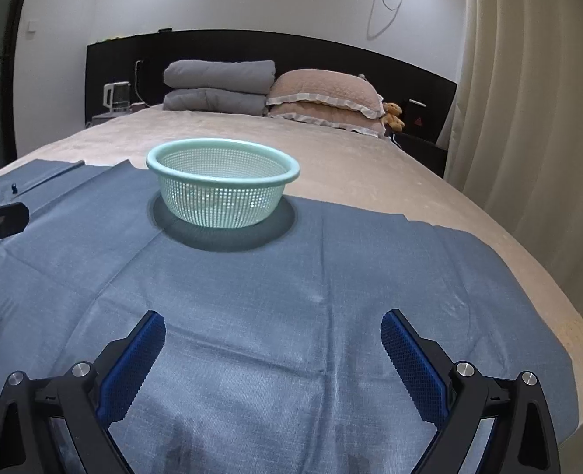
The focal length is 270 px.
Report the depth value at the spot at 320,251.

327 mm

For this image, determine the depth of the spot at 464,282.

308 mm

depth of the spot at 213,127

874 mm

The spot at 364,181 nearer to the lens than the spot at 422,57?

yep

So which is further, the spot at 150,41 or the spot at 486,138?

the spot at 150,41

